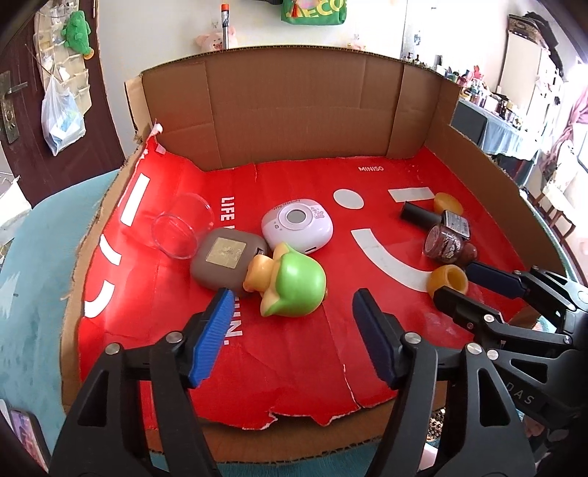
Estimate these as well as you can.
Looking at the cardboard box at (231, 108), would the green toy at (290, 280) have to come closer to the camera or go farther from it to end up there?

farther

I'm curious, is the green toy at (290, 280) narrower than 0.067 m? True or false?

true

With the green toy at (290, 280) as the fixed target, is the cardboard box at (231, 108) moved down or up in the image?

down

